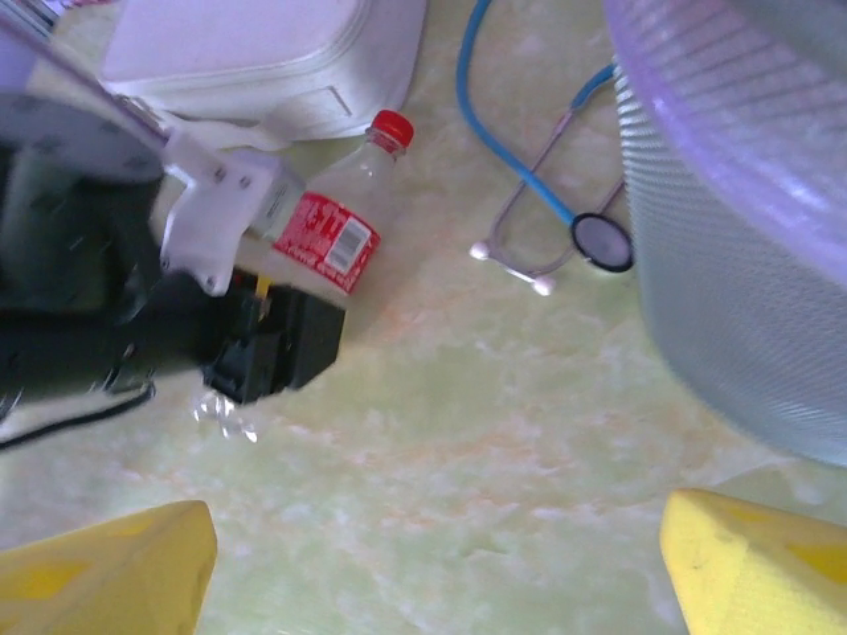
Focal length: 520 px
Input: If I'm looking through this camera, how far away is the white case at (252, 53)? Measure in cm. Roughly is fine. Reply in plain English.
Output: The depth is 37 centimetres.
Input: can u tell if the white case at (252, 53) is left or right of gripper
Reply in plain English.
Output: Easy: left.
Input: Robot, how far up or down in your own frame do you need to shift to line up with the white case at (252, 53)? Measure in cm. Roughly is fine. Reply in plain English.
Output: Go 9 centimetres up.
